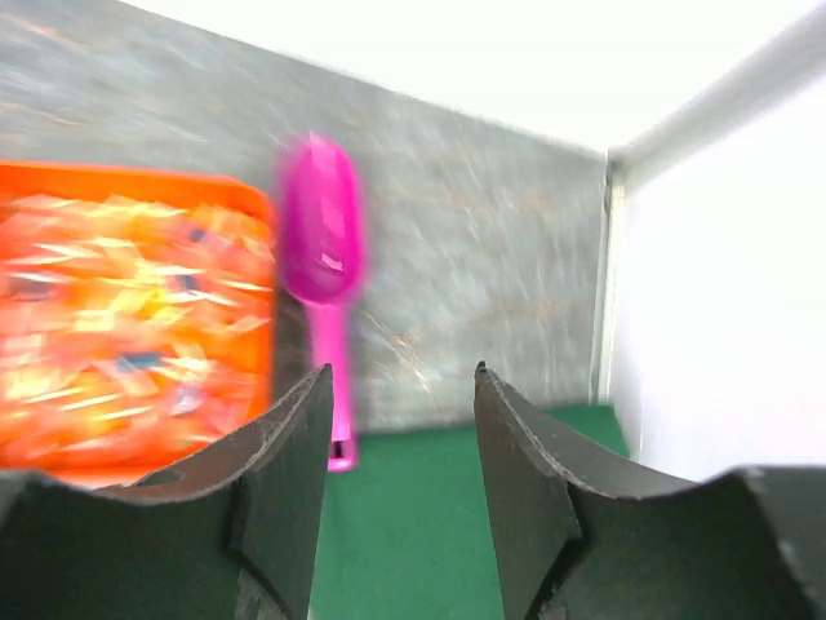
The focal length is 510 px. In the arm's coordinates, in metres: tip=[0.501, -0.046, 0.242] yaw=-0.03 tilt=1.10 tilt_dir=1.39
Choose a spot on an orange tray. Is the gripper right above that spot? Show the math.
Orange tray: at (23, 180)
Going straight down, the gripper lands at: (320, 404)
Gap right in the image ≈ -0.194 m
Gap up in the image ≈ 0.139 m
Image right, in the arm's axes = (cos(yaw), sin(yaw)) = (cos(-0.03), sin(-0.03)) = (1.000, -0.030)
Image up, in the arm's axes = (-sin(yaw), cos(yaw)) = (0.030, 1.000)
Move = gap right · image right + gap up · image up = -0.194 · (1.000, -0.030) + 0.139 · (0.030, 1.000) = (-0.190, 0.145) m
Goal = tip + move = (0.501, -0.046) + (-0.190, 0.145) = (0.311, 0.099) m
Length of the move = √((-0.190)² + 0.145²) = 0.239 m
Lined up (within 0.02 m)? 0.239 ≥ 0.02, so no
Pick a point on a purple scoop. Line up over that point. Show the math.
Purple scoop: at (323, 225)
Going straight down, the gripper lands at: (320, 404)
Gap right in the image ≈ -0.006 m
Gap up in the image ≈ 0.124 m
Image right, in the arm's axes = (cos(yaw), sin(yaw)) = (cos(-0.03), sin(-0.03)) = (1.000, -0.030)
Image up, in the arm's axes = (-sin(yaw), cos(yaw)) = (0.030, 1.000)
Move = gap right · image right + gap up · image up = -0.006 · (1.000, -0.030) + 0.124 · (0.030, 1.000) = (-0.002, 0.124) m
Goal = tip + move = (0.501, -0.046) + (-0.002, 0.124) = (0.499, 0.078) m
Length of the move = √((-0.002)² + 0.124²) = 0.124 m
Lined up before the move (within 0.02 m)? 0.124 ≥ 0.02, so no
